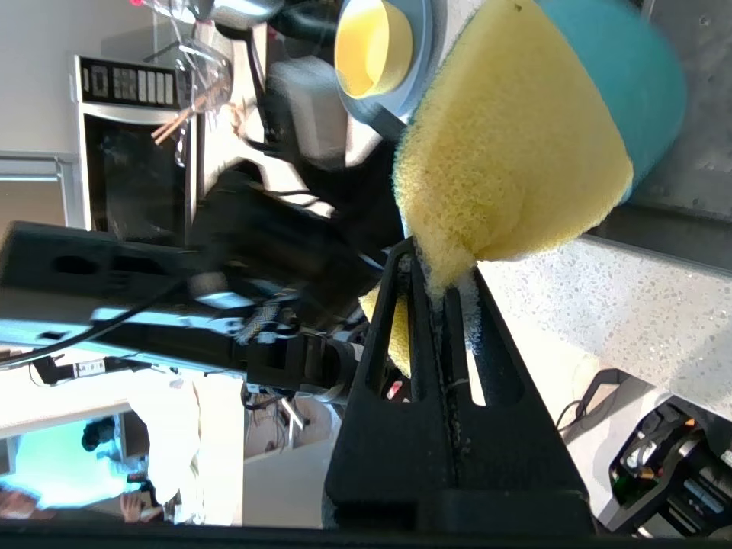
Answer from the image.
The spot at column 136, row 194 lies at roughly 1247 mm from the camera.
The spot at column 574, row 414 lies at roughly 1162 mm from the camera.
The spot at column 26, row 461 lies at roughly 4285 mm from the camera.
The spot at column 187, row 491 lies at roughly 1674 mm from the camera.
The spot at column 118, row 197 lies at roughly 1228 mm from the camera.
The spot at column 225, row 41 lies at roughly 1066 mm from the camera.
